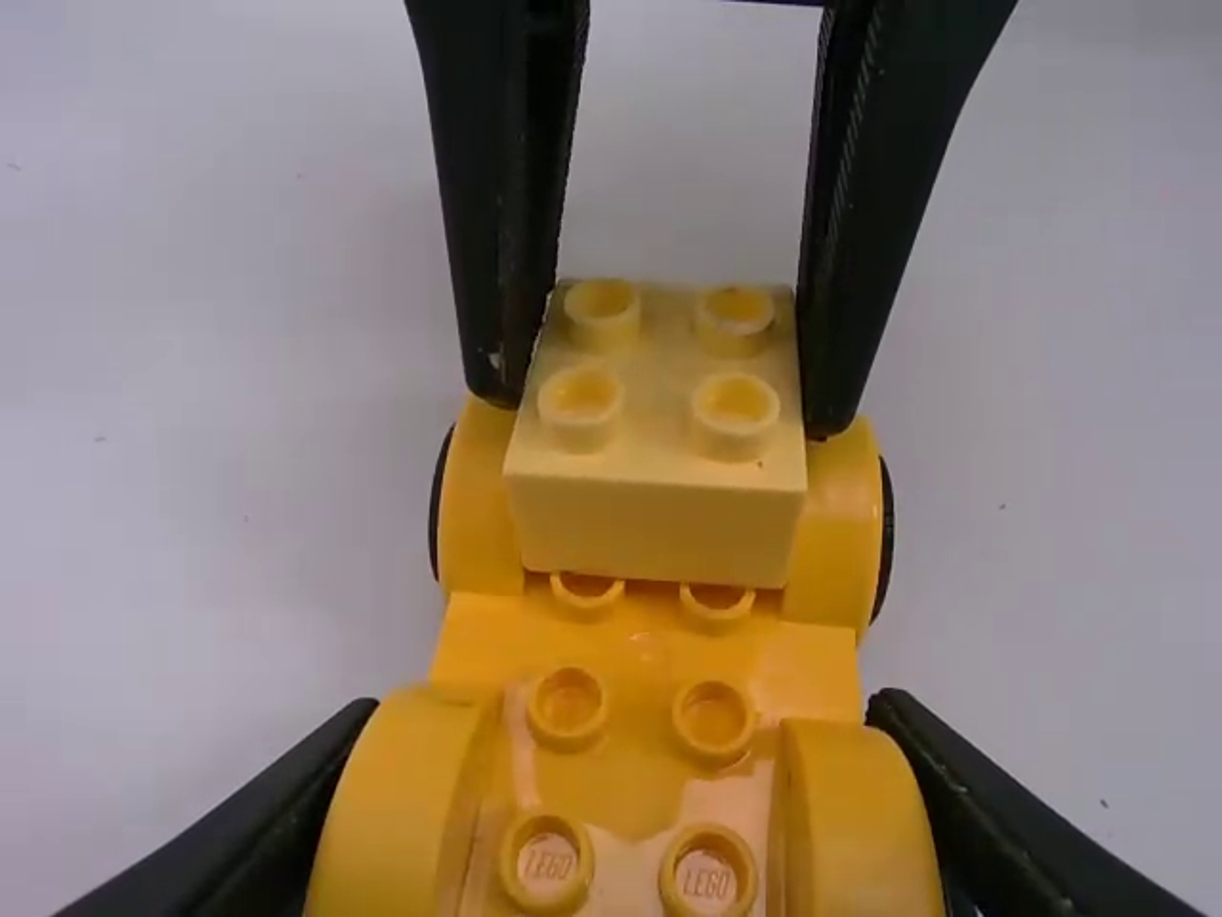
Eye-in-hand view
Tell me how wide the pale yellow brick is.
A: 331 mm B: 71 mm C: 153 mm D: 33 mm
D
